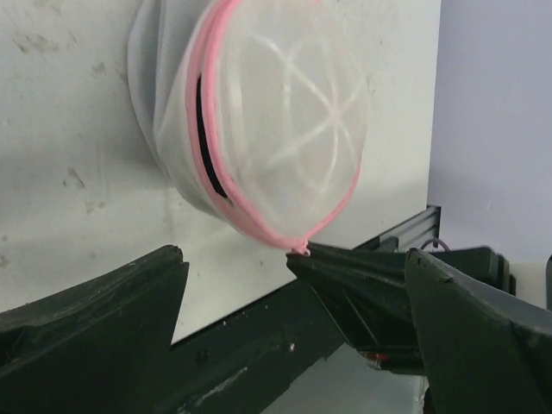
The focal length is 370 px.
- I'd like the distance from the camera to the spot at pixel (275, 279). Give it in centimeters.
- About 40.9 cm from the camera.
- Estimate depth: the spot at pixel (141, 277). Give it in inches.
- About 4.4 in from the camera.
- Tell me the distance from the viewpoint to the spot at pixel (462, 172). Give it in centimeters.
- 71.3 cm from the camera.
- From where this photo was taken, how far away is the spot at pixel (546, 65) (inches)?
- Close to 23.2 in.
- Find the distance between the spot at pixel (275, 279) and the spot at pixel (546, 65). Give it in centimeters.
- Just about 58.2 cm.
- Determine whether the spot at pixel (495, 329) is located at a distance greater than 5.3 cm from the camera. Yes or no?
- Yes.
